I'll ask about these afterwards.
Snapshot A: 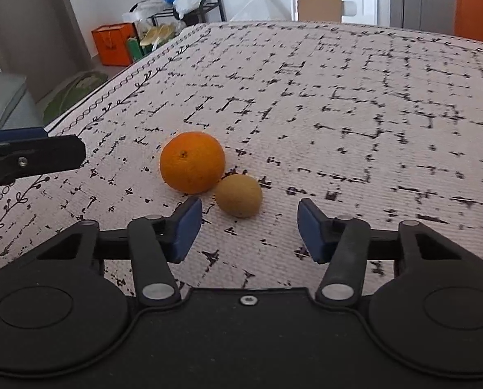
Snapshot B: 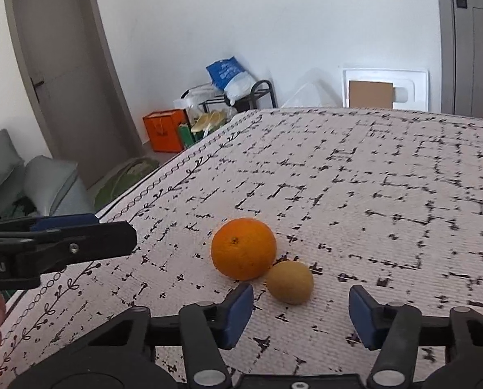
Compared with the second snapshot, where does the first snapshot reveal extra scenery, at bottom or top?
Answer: bottom
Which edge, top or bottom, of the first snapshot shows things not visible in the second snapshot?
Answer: bottom
